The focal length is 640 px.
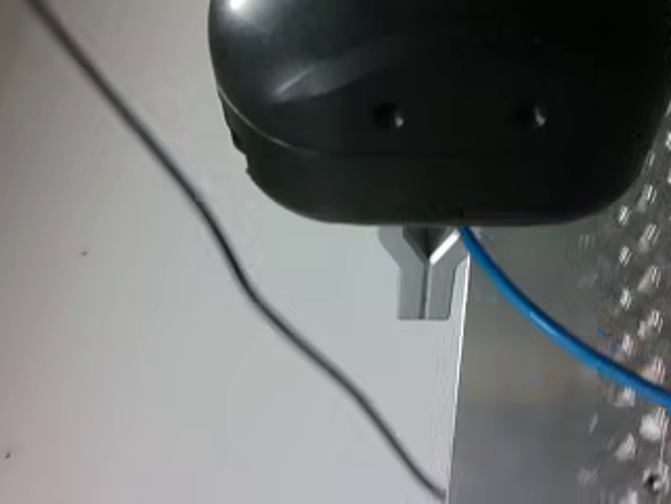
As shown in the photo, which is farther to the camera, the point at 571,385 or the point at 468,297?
the point at 468,297

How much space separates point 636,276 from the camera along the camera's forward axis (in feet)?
0.824

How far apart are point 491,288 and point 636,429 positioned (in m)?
0.079

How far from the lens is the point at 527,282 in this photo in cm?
26.5

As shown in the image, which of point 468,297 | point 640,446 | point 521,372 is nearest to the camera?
point 640,446

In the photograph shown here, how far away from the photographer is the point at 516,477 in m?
0.229

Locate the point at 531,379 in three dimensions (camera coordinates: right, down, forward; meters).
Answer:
(0.077, 0.050, 0.245)

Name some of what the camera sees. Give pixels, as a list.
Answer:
- cable [607,364]

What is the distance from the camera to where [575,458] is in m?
0.226

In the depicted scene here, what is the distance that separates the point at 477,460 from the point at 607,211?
0.394 feet

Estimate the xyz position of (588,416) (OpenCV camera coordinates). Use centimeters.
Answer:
(9.4, 6.2, 23.1)

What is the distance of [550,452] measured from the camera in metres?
0.230

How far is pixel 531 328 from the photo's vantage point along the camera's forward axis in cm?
25.5

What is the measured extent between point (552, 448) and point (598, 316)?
0.056 m

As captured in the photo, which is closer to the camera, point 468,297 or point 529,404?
point 529,404

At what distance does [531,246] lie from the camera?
0.893 ft

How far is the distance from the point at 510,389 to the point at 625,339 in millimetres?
49

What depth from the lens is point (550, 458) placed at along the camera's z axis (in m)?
0.229
